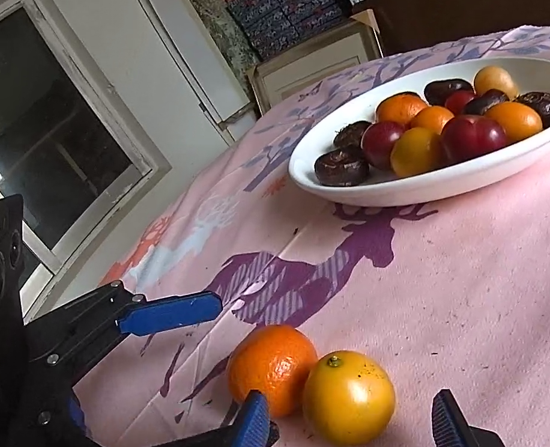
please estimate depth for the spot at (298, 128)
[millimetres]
550
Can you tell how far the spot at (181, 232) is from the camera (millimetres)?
457
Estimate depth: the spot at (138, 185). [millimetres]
1465
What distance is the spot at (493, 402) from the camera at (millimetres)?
105
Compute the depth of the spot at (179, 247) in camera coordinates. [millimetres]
424
